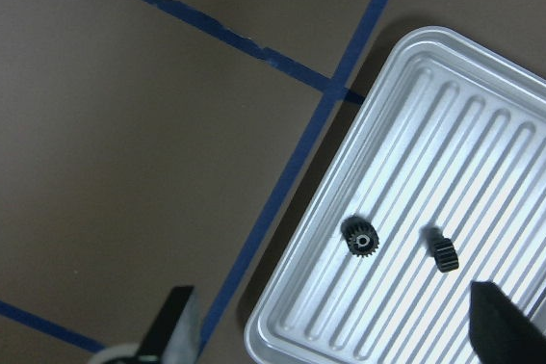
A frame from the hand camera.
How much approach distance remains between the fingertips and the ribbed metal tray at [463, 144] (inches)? 5 in.
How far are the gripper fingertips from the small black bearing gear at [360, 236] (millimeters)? 138 mm.
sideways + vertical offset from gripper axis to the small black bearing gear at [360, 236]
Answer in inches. 1 in to the right and 1 in down.
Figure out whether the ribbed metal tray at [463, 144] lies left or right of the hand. Right.
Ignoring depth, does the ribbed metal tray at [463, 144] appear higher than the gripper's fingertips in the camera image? Yes.
